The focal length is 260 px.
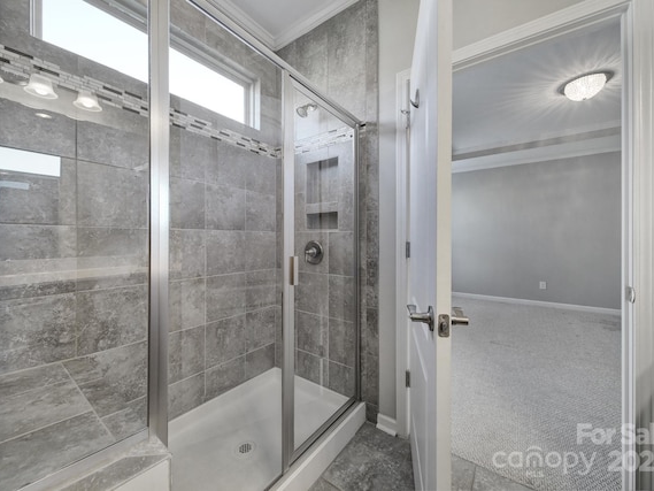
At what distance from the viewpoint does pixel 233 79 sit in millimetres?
1757

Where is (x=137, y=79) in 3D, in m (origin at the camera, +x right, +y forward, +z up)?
(-0.85, 1.17, 0.74)

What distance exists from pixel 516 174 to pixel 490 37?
4233mm

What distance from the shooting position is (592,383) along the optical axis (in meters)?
2.08

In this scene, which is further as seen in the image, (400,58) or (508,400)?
(508,400)

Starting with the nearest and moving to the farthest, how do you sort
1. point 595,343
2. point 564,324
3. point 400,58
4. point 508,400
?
1. point 400,58
2. point 508,400
3. point 595,343
4. point 564,324

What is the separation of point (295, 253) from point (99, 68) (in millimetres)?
1302

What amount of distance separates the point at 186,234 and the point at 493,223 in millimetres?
5137

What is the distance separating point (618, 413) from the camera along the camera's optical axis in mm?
1693

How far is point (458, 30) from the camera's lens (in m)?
1.31

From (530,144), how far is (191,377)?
494 cm

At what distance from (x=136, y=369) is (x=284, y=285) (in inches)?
28.1

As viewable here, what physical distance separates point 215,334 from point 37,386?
806 millimetres

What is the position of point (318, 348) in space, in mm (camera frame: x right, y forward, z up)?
(-51, 1726, -682)

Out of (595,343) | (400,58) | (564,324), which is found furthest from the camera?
(564,324)

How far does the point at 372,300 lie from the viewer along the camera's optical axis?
5.47 ft

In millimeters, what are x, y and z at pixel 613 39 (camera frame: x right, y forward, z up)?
(2038, 1856, 1464)

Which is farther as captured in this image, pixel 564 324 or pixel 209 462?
pixel 564 324

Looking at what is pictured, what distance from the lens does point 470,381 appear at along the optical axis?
7.02ft

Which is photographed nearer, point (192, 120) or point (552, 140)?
point (192, 120)

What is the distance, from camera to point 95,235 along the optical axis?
126 cm

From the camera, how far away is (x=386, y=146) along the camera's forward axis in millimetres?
1616

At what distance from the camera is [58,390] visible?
1.14 m
